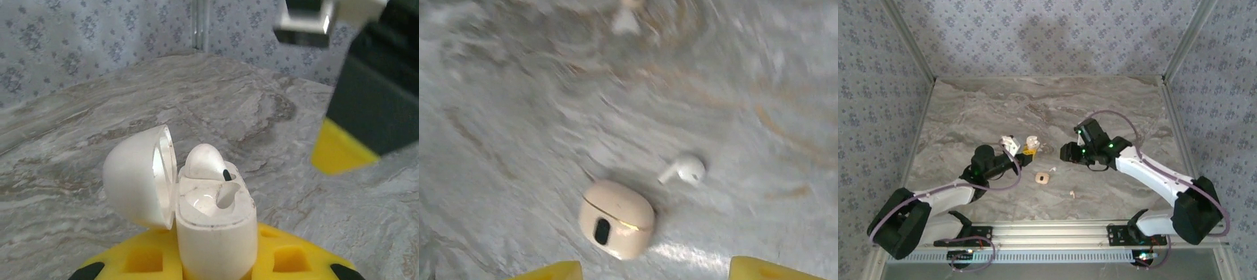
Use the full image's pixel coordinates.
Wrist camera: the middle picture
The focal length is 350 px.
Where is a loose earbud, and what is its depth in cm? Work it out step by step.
Pixel: (683, 169)
Edges: (681, 180), (683, 154)
Size in the image = √((683 - 681)² + (180 - 154)²) = 26 px
Actual size ≈ 1.6 cm
Distance = focal length × actual size / size in the image = 350 × 1.6 / 26 = 21.5 cm
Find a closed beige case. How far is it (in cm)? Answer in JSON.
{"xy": [617, 219], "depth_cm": 21.8}
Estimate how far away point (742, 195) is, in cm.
20.1
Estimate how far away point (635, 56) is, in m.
0.231
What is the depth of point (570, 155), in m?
0.267
